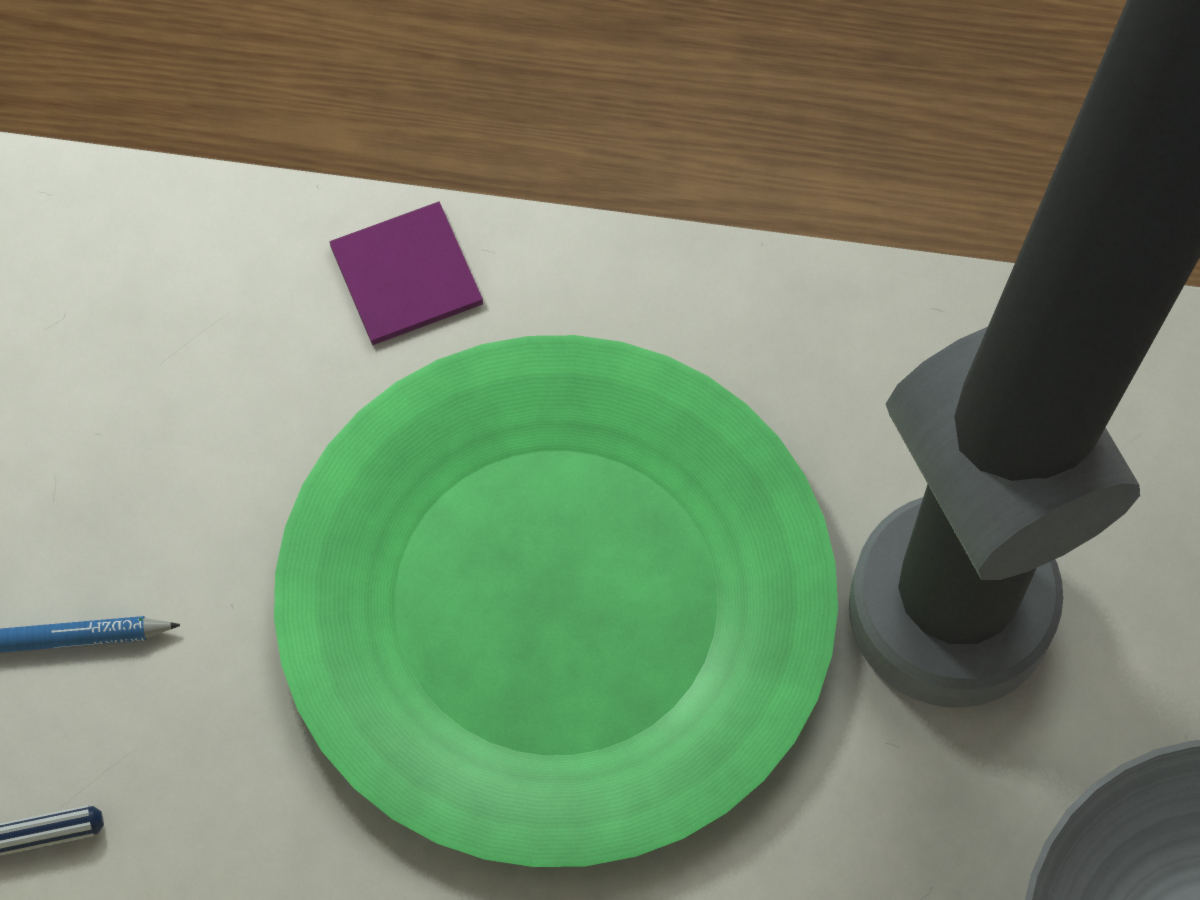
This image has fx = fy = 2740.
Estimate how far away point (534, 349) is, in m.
1.32
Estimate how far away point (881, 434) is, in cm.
132.6
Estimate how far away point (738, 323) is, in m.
1.35
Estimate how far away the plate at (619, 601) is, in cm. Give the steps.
Real span ≈ 26.2 cm
Edge pixels: (274, 601), (837, 601)
Apparent span = 837 − 274 = 563 px
Distance from the camera = focal length × real span ÷ apparent span = 2740 × 26.2 ÷ 563 = 127.5 cm
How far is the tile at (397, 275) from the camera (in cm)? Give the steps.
Real span ≈ 5.9 cm
Edge pixels: (350, 293), (461, 252)
Apparent span = √((461 − 350)² + (293 − 252)²) = 118 px
Distance from the camera = focal length × real span ÷ apparent span = 2740 × 5.9 ÷ 118 = 137.0 cm
